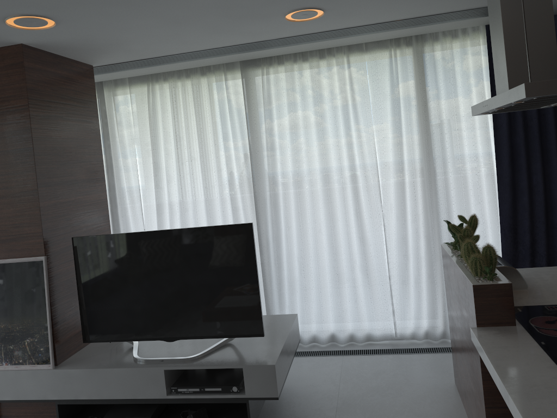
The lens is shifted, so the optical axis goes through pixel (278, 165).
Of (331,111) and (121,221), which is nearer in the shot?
(331,111)

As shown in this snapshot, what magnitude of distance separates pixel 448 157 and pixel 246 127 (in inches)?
69.1

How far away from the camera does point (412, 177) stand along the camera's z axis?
4025mm

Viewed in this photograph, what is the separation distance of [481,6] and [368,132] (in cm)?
130

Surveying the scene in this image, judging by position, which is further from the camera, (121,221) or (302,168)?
(121,221)

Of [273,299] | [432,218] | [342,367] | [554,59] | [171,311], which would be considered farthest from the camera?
[273,299]

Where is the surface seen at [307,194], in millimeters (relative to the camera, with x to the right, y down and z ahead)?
(256, 246, 4227)

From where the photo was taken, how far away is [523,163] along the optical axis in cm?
380

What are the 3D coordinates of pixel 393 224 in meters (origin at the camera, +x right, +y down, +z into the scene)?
(0.98, 0.50, 4.11)

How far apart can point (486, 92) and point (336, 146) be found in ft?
4.25

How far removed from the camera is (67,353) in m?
3.15

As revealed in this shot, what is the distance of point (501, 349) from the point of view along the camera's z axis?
2.03 m

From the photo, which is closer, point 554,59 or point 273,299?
point 554,59

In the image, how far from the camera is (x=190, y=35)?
3.24m

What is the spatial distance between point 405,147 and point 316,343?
1900mm

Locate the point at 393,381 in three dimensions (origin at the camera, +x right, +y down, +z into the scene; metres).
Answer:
(0.82, 1.54, 3.43)

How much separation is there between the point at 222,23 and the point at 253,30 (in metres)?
0.30

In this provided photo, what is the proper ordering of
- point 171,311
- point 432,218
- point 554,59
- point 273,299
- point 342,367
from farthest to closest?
point 273,299 > point 432,218 > point 342,367 > point 171,311 > point 554,59

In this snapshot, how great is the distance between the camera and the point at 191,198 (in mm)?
4456

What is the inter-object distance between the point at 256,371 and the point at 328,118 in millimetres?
2219

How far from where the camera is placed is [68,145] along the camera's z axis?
11.1ft

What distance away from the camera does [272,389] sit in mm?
2728

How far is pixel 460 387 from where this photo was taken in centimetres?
305
